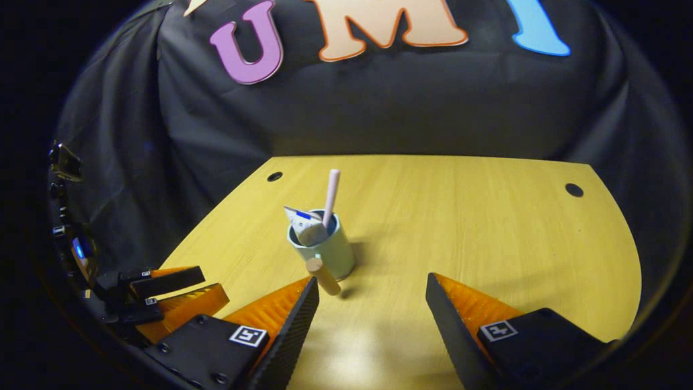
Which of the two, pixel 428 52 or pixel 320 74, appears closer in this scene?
pixel 428 52

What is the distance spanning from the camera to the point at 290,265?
0.396 metres

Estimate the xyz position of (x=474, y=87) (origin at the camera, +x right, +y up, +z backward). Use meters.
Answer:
(0.295, 0.292, -0.382)

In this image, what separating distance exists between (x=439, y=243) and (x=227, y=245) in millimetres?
494

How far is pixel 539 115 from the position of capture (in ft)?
1.127

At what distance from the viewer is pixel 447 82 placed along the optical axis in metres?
0.404

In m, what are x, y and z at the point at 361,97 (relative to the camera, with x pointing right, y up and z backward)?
(0.035, 0.292, -0.515)

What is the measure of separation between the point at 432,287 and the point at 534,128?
1.845 feet

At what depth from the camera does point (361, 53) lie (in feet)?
1.374

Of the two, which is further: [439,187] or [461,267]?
[439,187]

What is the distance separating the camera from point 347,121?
0.585 metres

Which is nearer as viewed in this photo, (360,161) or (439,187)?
(439,187)

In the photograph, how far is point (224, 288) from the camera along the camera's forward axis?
368mm

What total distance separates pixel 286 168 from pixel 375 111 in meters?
0.397

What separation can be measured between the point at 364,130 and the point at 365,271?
434mm

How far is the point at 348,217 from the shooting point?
47.4 cm

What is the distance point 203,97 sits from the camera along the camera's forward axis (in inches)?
24.23

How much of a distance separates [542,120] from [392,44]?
17.32 inches

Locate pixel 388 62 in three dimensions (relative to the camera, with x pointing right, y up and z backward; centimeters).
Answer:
(9.0, 35.9, -41.9)

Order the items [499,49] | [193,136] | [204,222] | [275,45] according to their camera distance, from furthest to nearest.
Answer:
[193,136] → [204,222] → [275,45] → [499,49]

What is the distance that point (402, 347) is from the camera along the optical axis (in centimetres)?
22.1

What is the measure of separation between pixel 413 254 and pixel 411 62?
0.477 metres

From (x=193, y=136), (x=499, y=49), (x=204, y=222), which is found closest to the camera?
(x=499, y=49)
